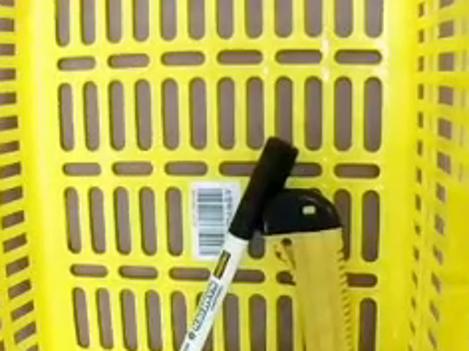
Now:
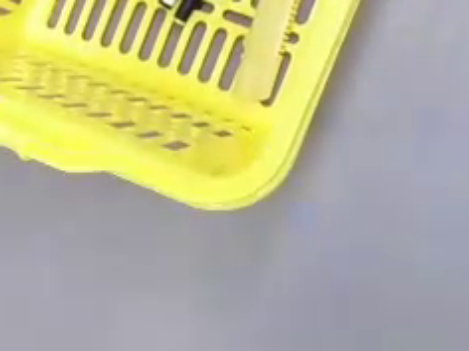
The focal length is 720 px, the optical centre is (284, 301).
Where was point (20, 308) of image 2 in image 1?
out of view
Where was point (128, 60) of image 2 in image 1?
out of view
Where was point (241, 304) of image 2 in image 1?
out of view
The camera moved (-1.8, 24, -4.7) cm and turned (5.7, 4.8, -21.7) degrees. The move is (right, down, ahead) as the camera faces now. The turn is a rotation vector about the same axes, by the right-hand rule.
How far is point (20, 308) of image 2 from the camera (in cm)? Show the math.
Same point in image 1: out of view, so can't triangulate
Depth ≈ 46.6 cm
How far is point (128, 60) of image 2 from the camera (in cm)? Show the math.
Same point in image 1: out of view, so can't triangulate
Depth ≈ 42.3 cm
